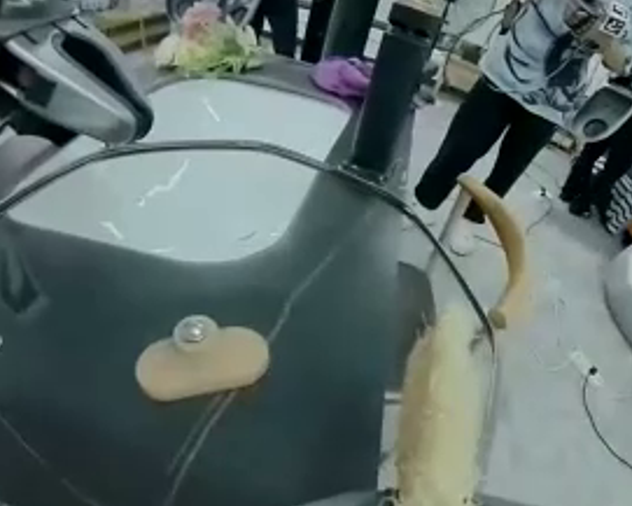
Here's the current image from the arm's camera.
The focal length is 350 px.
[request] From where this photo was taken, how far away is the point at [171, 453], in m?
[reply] The point at [171, 453] is at a depth of 0.173 meters.
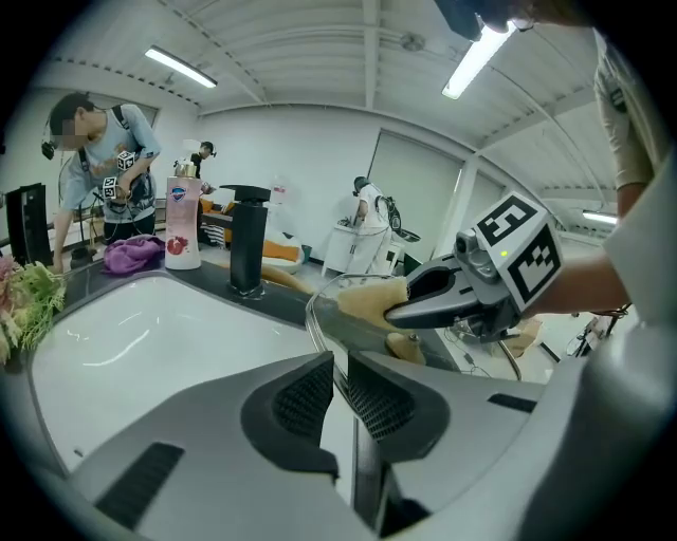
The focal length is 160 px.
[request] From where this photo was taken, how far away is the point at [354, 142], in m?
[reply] The point at [354, 142] is at a depth of 2.241 meters.
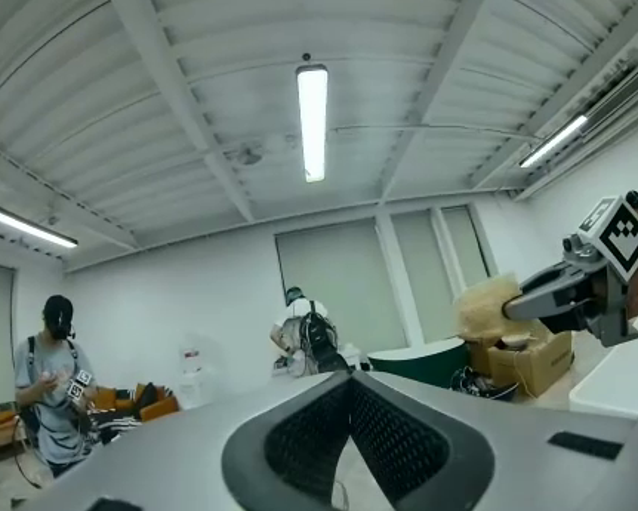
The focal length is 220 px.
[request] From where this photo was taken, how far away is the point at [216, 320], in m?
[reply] The point at [216, 320] is at a depth of 3.012 meters.
